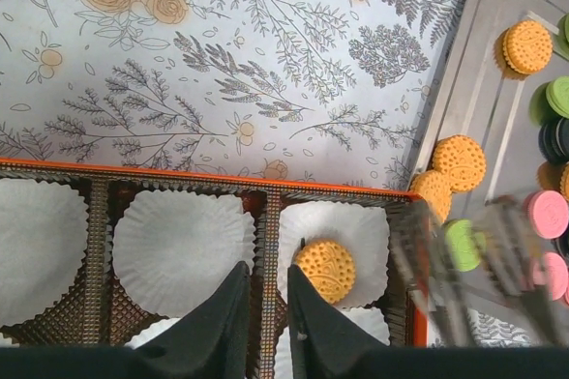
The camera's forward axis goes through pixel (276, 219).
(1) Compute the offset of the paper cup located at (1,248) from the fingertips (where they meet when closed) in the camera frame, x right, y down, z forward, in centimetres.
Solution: (-17.0, 0.0, 10.9)
